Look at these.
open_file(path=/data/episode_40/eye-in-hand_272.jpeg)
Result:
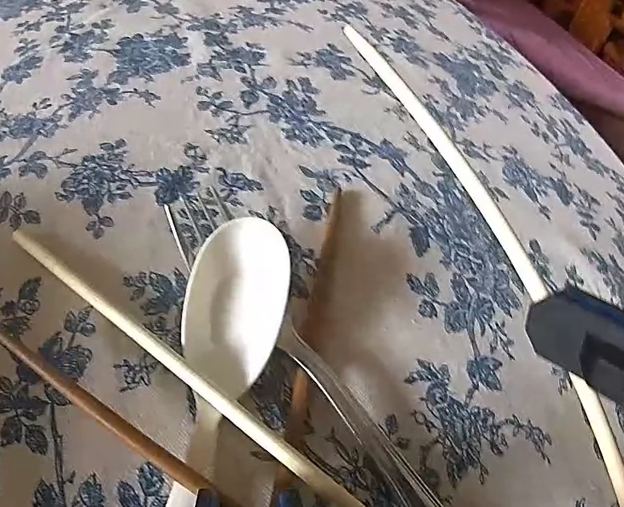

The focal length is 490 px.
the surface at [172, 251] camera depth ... 18.0 cm
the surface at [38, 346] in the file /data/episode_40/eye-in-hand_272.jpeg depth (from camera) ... 14.3 cm
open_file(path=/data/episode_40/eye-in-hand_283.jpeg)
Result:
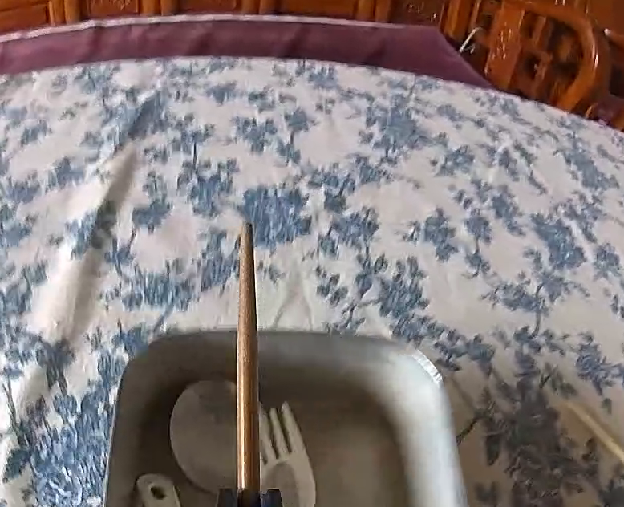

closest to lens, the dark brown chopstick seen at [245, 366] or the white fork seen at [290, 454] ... the dark brown chopstick
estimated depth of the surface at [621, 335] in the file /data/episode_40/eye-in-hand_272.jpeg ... 10.4 cm
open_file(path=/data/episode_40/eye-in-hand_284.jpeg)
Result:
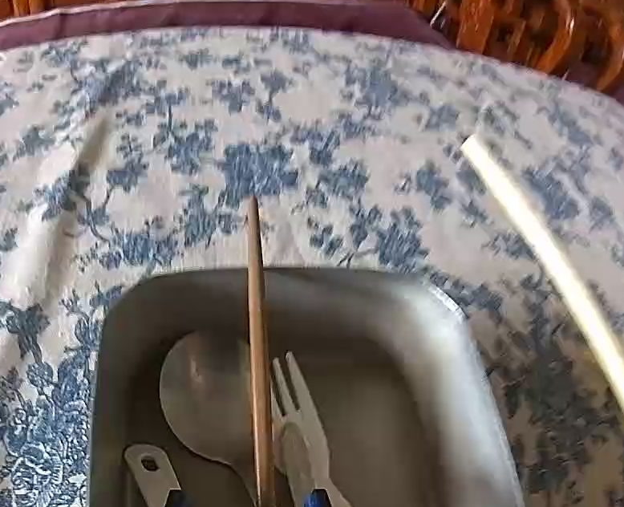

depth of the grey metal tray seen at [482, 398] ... 14.8 cm
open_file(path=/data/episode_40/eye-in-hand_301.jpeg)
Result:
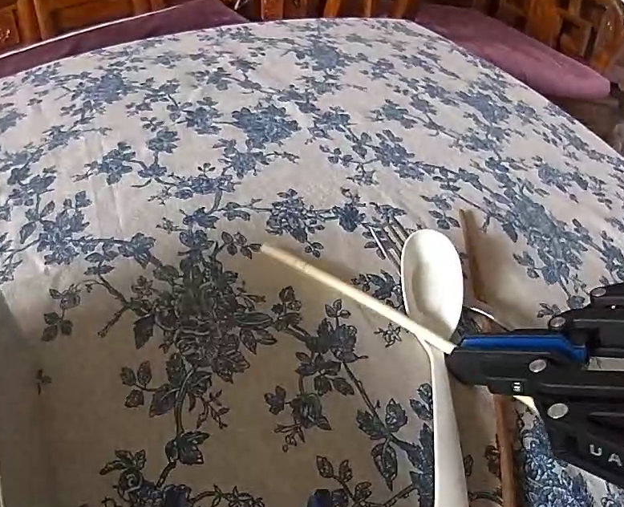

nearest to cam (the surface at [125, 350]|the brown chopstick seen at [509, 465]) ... the brown chopstick seen at [509, 465]
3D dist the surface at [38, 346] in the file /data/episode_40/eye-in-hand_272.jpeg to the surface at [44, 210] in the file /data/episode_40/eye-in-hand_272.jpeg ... 6.5 cm
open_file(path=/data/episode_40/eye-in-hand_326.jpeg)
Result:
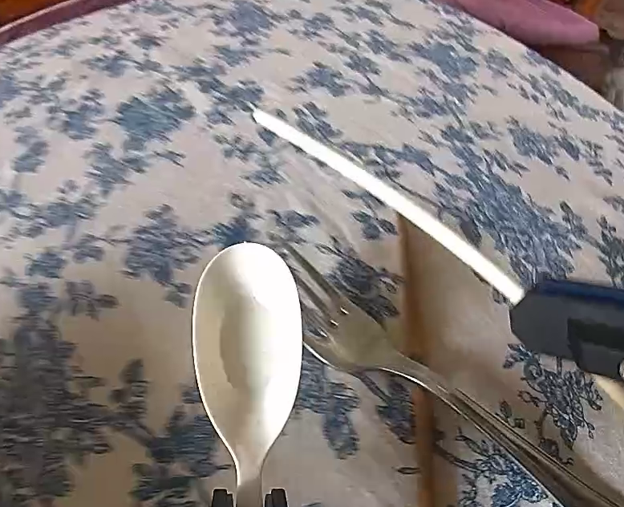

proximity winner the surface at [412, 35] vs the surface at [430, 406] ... the surface at [430, 406]
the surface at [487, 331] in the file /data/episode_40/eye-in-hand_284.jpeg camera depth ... 24.1 cm
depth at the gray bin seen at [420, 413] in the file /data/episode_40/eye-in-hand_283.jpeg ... 19.2 cm
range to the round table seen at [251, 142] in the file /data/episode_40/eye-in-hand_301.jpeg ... 35.3 cm
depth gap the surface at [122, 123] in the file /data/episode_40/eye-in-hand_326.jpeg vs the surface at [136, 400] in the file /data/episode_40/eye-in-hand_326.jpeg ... 12.7 cm
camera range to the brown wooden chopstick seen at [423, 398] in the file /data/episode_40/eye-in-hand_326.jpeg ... 16.2 cm
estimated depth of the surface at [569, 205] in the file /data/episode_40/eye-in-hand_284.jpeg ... 35.8 cm
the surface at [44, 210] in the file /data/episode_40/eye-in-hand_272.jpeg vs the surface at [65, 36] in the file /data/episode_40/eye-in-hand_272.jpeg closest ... the surface at [44, 210] in the file /data/episode_40/eye-in-hand_272.jpeg
